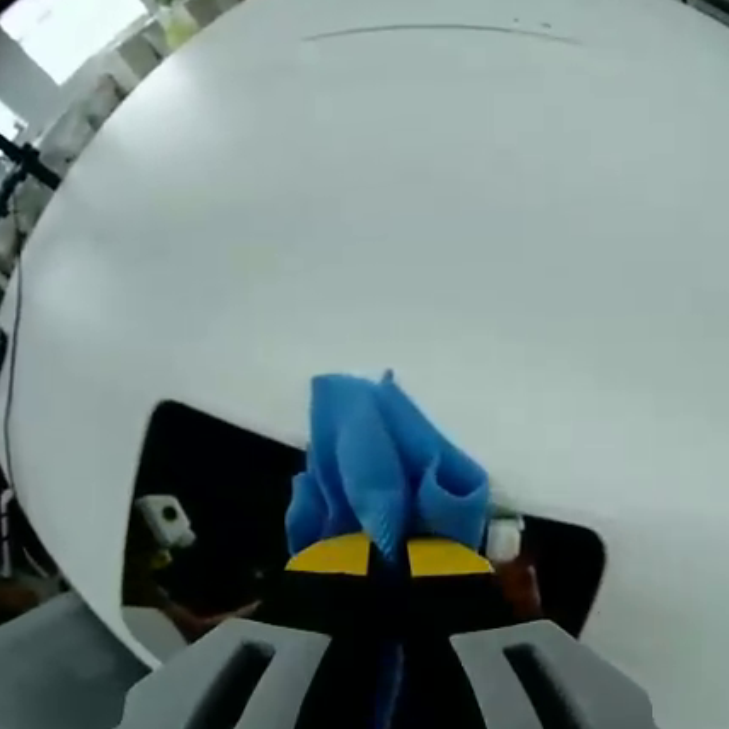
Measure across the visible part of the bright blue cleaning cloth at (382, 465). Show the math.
Actual span: about 6.3 cm
Edge pixels: (307, 460), (484, 473)
Span in pixels = sqrt((484 - 307)^2 + (473 - 460)^2) = 177 px
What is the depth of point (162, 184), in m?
0.244
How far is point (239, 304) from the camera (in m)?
0.181
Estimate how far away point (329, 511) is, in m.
0.120
